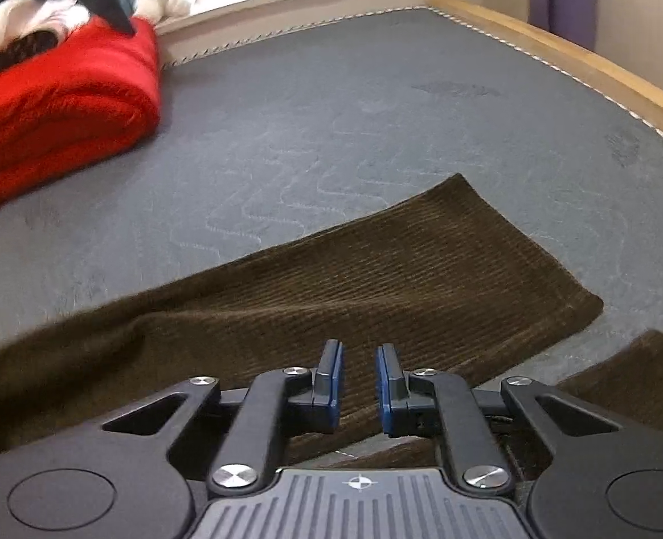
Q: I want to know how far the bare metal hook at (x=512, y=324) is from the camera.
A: Not found
Q: Measure how far the red folded blanket at (x=52, y=121) and the spot at pixel (x=358, y=217) are from each other.
A: Approx. 63.9 cm
Q: the depth at the spot at pixel (x=118, y=167)?
A: Approx. 72.4 cm
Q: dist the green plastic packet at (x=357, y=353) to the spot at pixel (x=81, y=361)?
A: Green plastic packet not visible
